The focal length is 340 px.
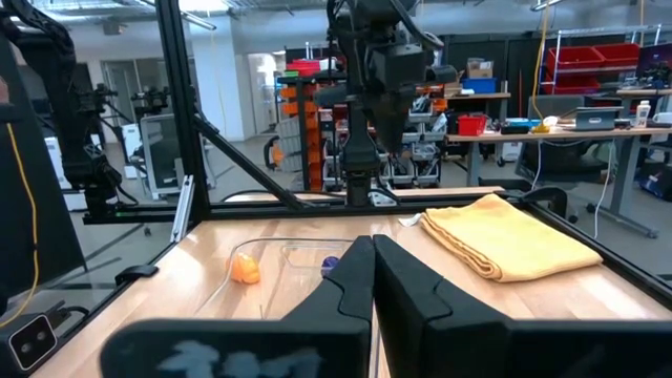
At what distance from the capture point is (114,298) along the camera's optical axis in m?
0.439

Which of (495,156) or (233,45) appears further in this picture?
(233,45)

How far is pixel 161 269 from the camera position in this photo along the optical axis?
50.6 cm

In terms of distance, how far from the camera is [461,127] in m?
1.785

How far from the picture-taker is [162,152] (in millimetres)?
1965

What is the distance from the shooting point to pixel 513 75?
9.525 ft

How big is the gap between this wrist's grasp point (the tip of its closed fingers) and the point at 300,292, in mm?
350

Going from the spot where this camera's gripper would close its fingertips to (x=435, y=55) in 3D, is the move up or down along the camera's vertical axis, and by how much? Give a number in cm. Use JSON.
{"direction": "up", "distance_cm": 18.1}

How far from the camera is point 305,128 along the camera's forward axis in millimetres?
1926

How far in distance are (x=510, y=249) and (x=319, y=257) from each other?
27.7 centimetres

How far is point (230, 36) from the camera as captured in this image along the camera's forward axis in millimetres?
3805

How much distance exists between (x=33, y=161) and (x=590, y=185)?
11.525 feet

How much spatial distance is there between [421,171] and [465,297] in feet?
5.926

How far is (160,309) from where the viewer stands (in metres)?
0.413

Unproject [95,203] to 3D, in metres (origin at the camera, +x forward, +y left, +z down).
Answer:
(0.673, 0.469, 0.027)

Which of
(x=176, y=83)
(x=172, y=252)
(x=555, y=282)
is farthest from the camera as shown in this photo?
(x=176, y=83)

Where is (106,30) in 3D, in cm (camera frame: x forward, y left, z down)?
(350.8, 232.7, -162.5)

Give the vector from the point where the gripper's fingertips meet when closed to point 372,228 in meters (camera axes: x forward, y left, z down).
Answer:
(0.506, -0.059, 0.051)

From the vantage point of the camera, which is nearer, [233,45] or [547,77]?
[547,77]

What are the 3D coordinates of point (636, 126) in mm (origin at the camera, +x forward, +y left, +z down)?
(1776, -1576, -326)

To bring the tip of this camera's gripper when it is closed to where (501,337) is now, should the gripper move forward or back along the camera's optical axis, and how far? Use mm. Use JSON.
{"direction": "back", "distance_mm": 73}

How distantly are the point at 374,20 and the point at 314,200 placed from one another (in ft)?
1.338

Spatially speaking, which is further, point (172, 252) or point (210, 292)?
point (172, 252)

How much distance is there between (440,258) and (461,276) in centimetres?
5.2

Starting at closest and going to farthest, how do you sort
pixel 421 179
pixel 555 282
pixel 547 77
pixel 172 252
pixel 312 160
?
pixel 555 282, pixel 172 252, pixel 421 179, pixel 312 160, pixel 547 77

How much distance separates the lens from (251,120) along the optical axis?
3976 mm

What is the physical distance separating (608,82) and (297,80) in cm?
256.2
